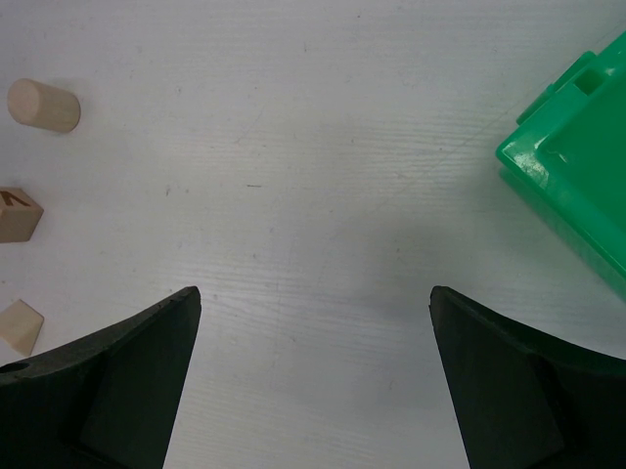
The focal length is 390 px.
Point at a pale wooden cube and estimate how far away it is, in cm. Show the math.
Location: (21, 212)
Edge pixels: (22, 191), (22, 241)
Span in the image = 241 - 191 = 50 px
Real span ≈ 3.7 cm
Distance = focal length × real span / span in the image = 390 × 3.7 / 50 = 28.9 cm
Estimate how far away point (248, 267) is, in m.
0.239
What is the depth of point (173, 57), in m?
0.243
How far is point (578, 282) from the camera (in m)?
0.191
